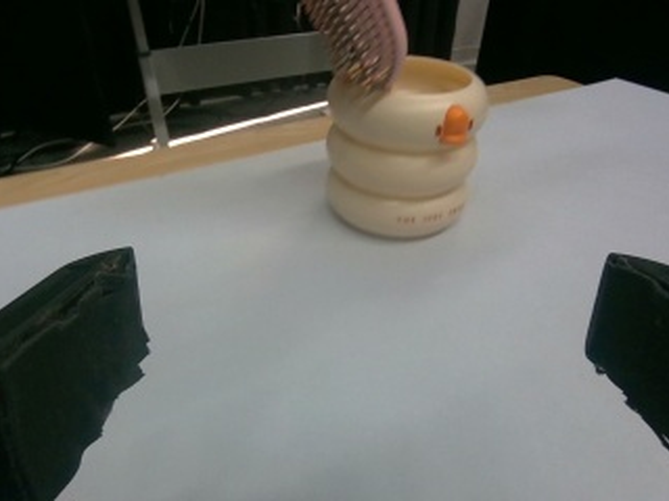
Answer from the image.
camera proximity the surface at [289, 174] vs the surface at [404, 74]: the surface at [404, 74]
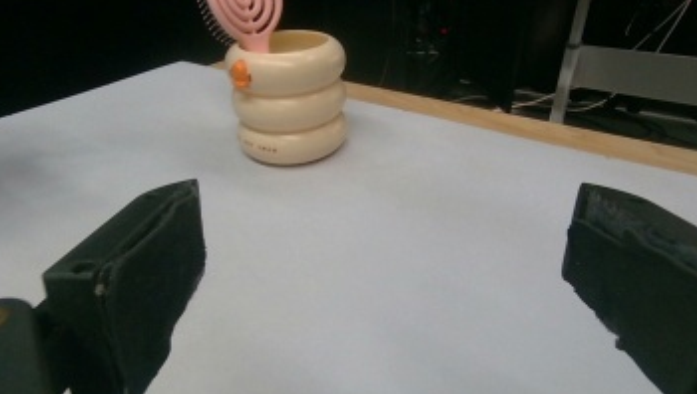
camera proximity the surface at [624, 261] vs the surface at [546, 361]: the surface at [624, 261]
